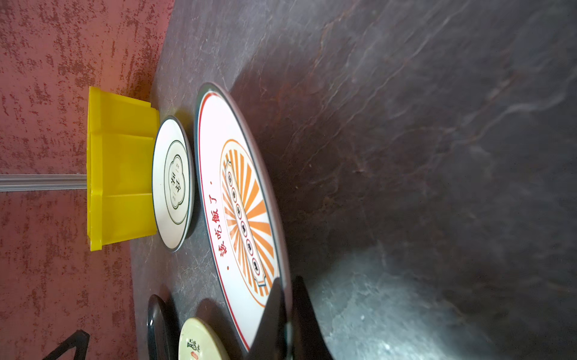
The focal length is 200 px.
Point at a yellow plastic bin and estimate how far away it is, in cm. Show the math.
Pixel: (123, 119)
Edges: (120, 241), (124, 96)
Size in the image = sqrt((124 - 120)**2 + (241 - 96)**2) = 145 px
True size ~ 23.0 cm
Depth = focal length * true size / size in the image = 200 * 23.0 / 145 = 31.7 cm
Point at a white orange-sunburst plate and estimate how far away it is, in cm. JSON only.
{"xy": [237, 195], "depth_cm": 16.4}
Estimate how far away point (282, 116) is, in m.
0.151
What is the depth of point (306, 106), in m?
0.133
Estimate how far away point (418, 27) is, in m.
0.089
